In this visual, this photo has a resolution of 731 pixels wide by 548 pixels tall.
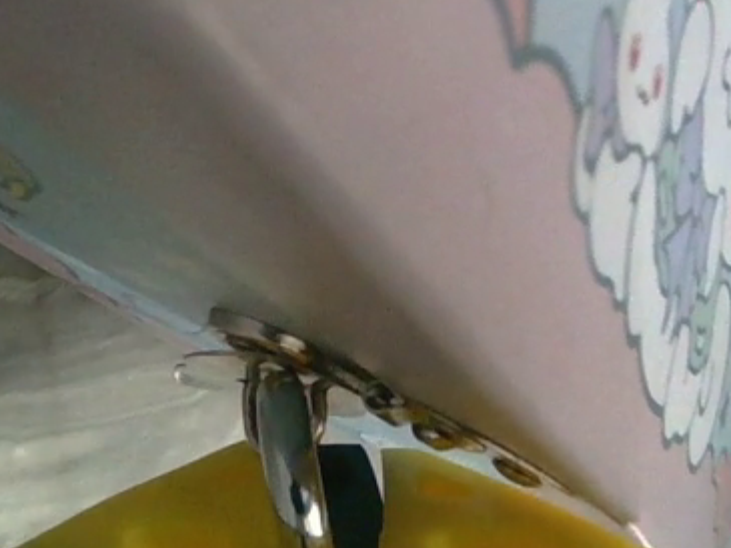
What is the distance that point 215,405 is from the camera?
5.53 inches

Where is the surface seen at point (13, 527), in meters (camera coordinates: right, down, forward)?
(-0.049, 0.035, 0.111)

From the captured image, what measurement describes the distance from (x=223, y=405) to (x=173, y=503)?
6.6cm

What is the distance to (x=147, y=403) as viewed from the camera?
127 mm

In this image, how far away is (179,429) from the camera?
134 millimetres

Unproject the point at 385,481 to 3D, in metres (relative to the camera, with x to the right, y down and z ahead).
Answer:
(0.002, 0.021, 0.082)

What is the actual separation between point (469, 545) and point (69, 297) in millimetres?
66

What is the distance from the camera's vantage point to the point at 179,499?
0.252 ft

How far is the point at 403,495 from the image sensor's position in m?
0.079

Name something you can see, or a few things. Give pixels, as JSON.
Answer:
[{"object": "tin", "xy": [473, 117]}]

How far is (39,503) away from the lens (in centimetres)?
11.3

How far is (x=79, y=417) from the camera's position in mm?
116

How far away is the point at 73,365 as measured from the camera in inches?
4.42
